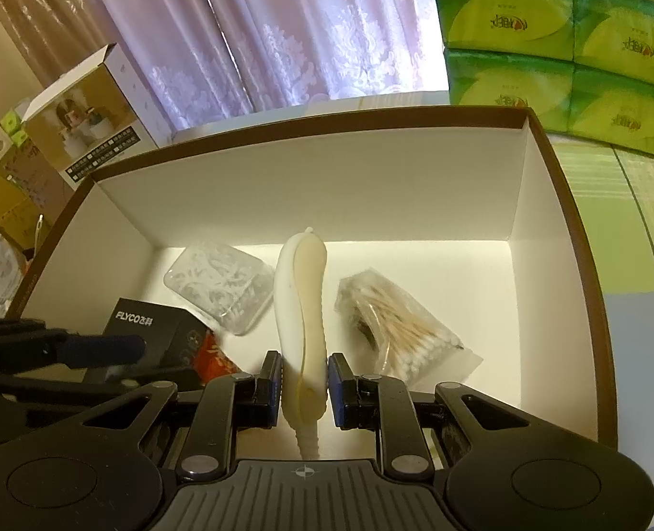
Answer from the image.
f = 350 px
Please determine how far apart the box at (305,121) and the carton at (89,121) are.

30.2 cm

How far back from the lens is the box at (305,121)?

20.5 cm

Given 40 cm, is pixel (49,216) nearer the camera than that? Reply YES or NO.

NO

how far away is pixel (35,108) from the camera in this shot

29.2 cm

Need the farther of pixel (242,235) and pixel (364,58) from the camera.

Pixel (364,58)

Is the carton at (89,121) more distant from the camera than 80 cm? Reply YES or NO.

NO

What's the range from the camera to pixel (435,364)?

20.3 cm

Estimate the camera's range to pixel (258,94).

122.7 cm

